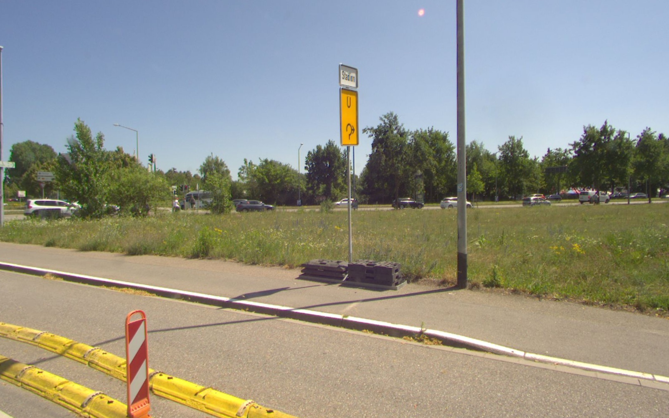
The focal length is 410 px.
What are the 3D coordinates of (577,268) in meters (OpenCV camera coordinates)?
(4.31, 1.01, 7.42)

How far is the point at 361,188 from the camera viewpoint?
79976mm

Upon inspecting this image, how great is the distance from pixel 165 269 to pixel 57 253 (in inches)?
198

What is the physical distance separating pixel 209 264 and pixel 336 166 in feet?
200

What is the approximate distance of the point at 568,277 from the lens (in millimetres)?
6924

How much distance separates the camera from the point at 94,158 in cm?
2384

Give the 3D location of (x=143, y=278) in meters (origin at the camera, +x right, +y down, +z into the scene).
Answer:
(-3.60, 1.26, 7.67)

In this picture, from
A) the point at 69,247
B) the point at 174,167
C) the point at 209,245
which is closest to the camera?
the point at 209,245

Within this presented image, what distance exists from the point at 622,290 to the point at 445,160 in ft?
224

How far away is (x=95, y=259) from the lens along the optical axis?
32.2 feet

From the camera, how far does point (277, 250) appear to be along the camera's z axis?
30.1 ft

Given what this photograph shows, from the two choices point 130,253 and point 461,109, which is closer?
point 461,109

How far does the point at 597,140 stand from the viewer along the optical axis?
53668 mm

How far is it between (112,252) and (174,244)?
1.94 m

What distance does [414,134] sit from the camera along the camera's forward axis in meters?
45.9

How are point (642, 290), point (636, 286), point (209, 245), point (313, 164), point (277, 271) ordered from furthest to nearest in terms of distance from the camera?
point (313, 164) → point (209, 245) → point (277, 271) → point (636, 286) → point (642, 290)

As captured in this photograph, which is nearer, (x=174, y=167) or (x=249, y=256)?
(x=249, y=256)

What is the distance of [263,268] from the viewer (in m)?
8.36

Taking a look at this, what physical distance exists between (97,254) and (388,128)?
124 ft

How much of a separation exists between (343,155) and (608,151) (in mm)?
38188

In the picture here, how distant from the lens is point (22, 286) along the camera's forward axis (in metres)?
7.46

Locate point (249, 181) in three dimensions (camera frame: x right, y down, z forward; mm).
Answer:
(-14308, -4533, 68657)

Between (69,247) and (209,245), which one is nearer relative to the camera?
(209,245)
